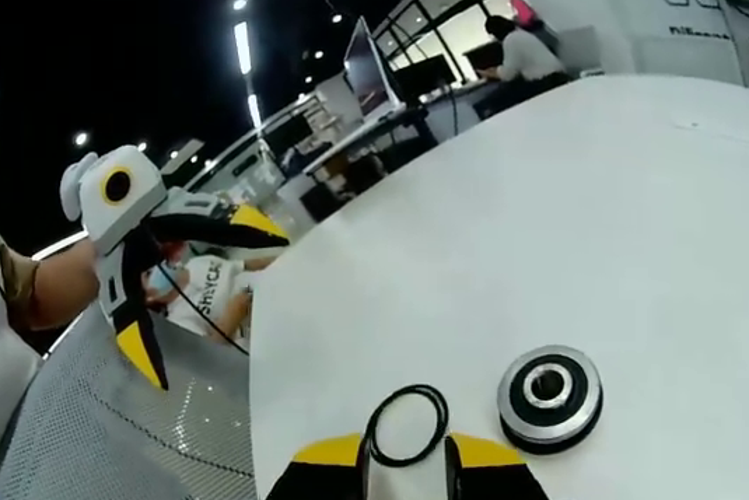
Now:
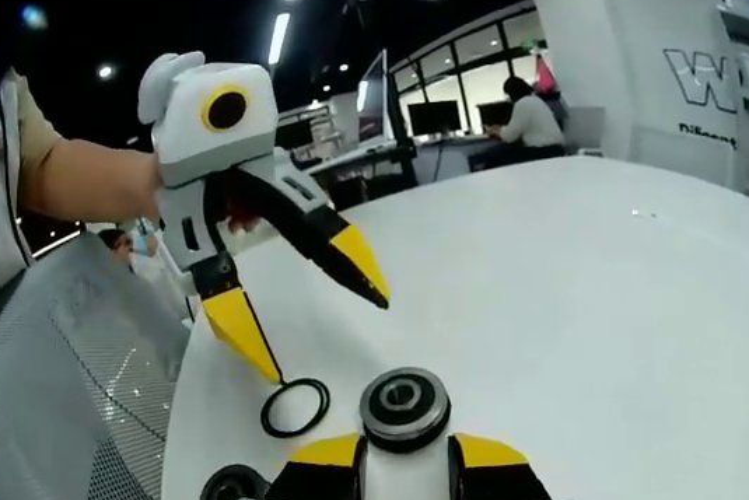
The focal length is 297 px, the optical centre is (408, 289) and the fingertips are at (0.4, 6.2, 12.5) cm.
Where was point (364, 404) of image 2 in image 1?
[503, 402]
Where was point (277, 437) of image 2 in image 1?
[397, 467]
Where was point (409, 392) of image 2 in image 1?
[558, 380]
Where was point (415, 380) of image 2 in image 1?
[558, 363]
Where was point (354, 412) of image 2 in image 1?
[484, 414]
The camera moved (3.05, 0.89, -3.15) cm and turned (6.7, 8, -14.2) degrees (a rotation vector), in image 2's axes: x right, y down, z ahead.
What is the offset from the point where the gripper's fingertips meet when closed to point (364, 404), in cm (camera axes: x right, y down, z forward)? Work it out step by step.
Same point in image 1: (503, 402)
Lens distortion: too large to triangulate
Estimated depth ≈ 13.4 cm
Right of the camera ≈ -2.1 cm
Down from the camera ≈ 5.5 cm
Offset = (right, down, depth) - fingertips = (-2.1, 5.5, 13.4) - (0.4, 6.2, 12.5) = (-2.5, -0.7, 0.9) cm
Is that point where the fingertips would close? maybe
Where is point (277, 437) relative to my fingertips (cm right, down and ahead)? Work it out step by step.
Same point in image 1: (397, 467)
Lens distortion: large, but it mostly cancels out here
Without the rotation = (397, 467) rotated by (-6.7, -8, 14.2) degrees = (299, 509)
Disparity in y = 509 - 437 = 72 px
Pixels from centre = 509 - 289 = 220 px
Depth = (focal length × move down - pixels from centre × move ahead) / disparity = (297 × 0.89 - 220 × (-3.15)) / 72 = (264.33 - (-693)) / 72 = 957.33 / 72 = 13.3 cm
Right of the camera ≈ -7.0 cm
Down from the camera ≈ 7.9 cm
Offset = (right, down, depth) - fingertips = (-7.0, 7.9, 13.3) - (0.4, 6.2, 12.5) = (-7.4, 1.7, 0.8) cm
Is that point where the fingertips would close? no
